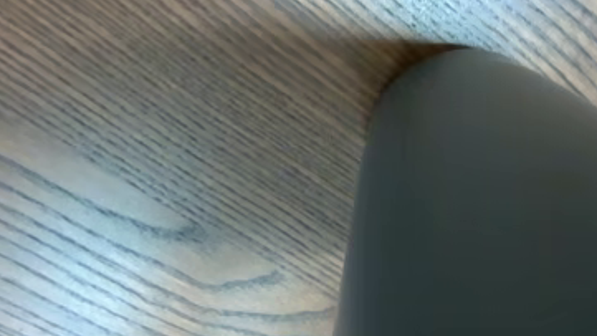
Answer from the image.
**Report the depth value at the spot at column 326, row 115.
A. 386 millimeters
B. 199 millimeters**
B.

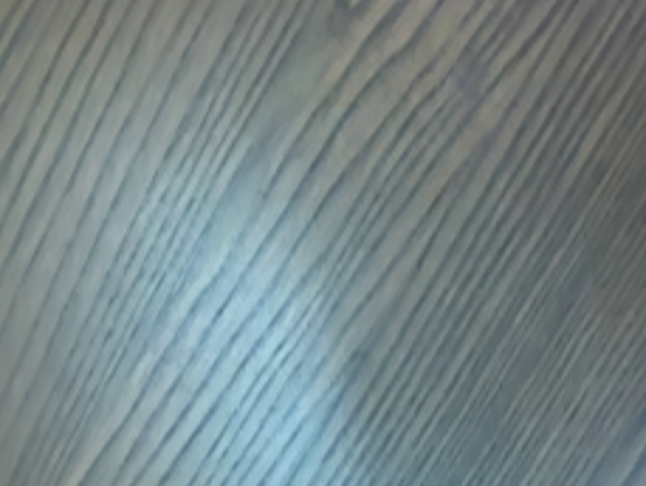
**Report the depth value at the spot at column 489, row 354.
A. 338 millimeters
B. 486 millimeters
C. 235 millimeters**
A.

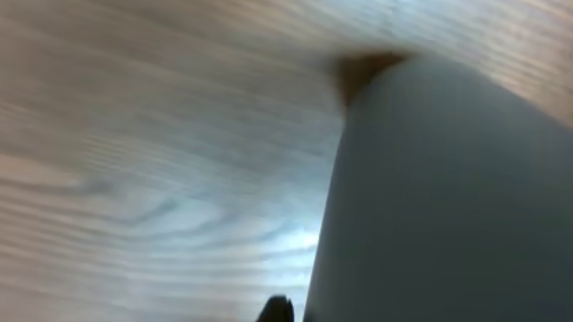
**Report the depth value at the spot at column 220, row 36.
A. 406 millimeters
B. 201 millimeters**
B.

